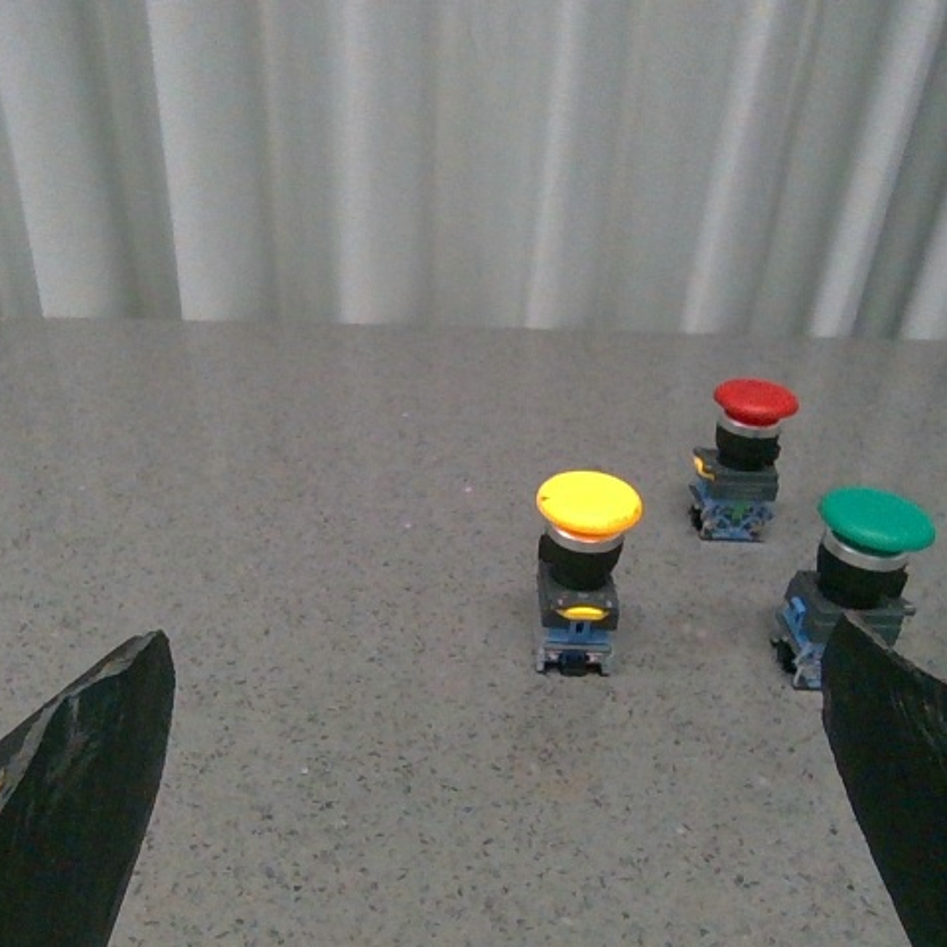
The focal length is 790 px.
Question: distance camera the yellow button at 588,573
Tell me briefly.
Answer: About 11.6 inches.

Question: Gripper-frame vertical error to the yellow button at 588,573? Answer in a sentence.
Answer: It's 4.2 inches down.

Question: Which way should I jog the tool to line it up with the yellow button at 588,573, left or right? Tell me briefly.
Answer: Going by the photo, right.

